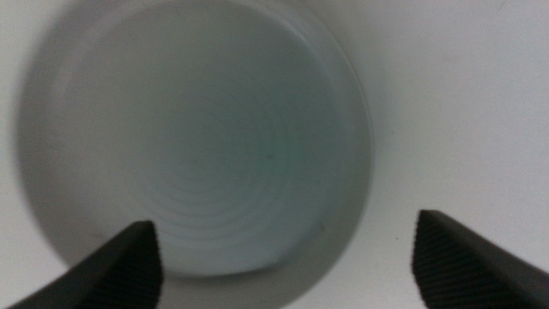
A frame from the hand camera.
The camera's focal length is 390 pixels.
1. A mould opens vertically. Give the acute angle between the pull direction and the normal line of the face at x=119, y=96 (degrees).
3 degrees
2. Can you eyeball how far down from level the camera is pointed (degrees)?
80 degrees
